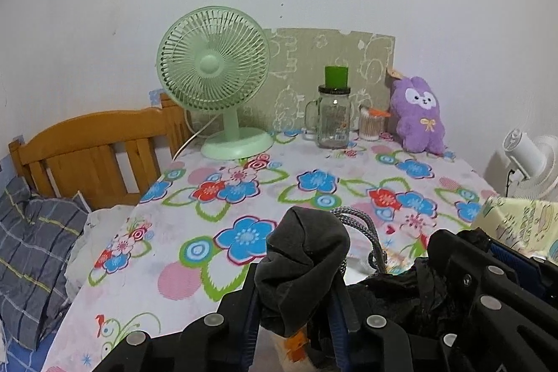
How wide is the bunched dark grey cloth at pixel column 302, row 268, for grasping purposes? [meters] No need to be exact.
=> Roughly 0.03 m.
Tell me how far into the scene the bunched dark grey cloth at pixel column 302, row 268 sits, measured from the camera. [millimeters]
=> Roughly 101 mm.
